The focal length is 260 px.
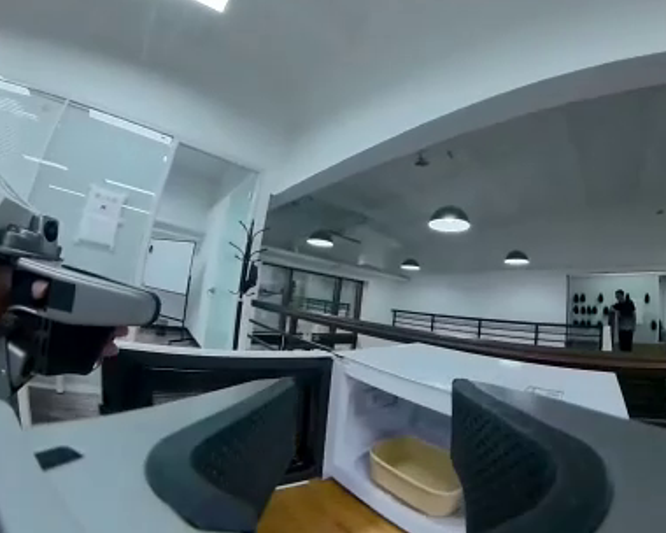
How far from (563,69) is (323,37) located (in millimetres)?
2141

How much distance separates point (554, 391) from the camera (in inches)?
9.51

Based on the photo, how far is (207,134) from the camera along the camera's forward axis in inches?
92.40

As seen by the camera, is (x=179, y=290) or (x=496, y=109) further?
(x=179, y=290)

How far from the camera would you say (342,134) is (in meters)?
1.954

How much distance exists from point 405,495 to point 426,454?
11.1cm

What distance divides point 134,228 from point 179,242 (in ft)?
7.403

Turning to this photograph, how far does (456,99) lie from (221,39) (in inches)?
95.32

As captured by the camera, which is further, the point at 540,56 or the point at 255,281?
the point at 255,281

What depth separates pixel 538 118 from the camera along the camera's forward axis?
2.108 meters

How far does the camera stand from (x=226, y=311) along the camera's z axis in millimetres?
2556

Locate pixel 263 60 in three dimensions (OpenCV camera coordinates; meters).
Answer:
(-0.781, -2.112, 2.325)

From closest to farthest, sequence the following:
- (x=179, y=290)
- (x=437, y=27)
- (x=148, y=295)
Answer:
(x=148, y=295) < (x=437, y=27) < (x=179, y=290)

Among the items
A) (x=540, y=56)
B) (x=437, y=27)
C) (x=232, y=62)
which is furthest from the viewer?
(x=232, y=62)

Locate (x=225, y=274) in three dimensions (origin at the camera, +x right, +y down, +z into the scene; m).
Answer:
(-1.164, 0.088, 2.816)

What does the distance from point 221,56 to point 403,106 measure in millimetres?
2186

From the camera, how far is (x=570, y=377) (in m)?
0.286

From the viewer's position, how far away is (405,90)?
4.816ft

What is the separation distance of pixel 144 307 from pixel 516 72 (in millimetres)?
1491

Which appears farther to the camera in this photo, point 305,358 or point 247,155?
point 247,155

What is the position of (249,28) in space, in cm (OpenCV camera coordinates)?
(-86.1, -220.7, 196.7)

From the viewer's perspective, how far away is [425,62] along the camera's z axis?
1379mm

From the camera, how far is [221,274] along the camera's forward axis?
9.569 feet
